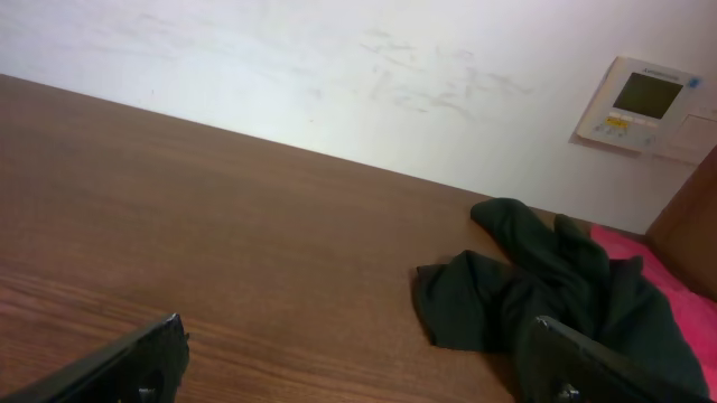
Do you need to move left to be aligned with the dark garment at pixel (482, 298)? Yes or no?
No
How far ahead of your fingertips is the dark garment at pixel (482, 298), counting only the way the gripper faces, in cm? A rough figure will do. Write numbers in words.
Twenty-two centimetres
